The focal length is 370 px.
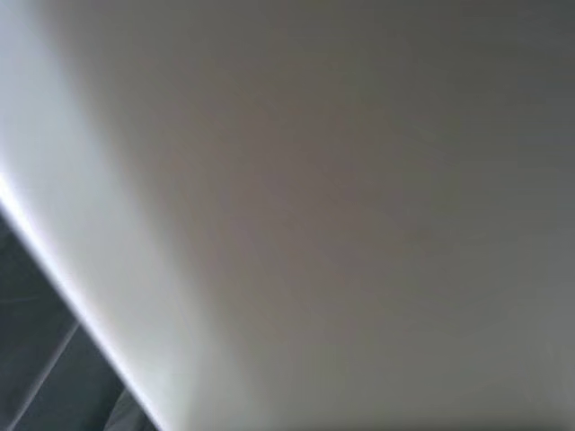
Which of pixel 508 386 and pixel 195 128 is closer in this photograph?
pixel 195 128

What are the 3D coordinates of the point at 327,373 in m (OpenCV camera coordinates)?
(0.007, 0.028, 0.066)

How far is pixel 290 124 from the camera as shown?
0.149ft

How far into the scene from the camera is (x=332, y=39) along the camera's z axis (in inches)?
1.62

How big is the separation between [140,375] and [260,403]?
0.023m

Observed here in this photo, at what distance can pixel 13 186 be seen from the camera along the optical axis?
0.054 meters

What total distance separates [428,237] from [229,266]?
0.096 ft

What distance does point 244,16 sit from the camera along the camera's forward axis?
41 millimetres

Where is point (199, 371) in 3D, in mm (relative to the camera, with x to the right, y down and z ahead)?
(-17, 28, 67)

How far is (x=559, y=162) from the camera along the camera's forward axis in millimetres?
48

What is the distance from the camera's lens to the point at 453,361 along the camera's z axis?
0.064m

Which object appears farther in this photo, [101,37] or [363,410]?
[363,410]

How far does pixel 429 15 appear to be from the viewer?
1.57 inches

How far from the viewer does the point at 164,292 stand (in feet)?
0.195

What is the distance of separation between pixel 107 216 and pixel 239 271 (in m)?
0.021

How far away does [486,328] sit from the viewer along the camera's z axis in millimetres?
61

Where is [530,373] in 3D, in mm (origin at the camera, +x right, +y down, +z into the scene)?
(43, 28, 65)

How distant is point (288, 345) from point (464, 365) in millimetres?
31

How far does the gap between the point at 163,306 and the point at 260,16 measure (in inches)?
1.81

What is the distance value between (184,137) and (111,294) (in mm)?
31

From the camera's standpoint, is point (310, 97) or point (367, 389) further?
point (367, 389)
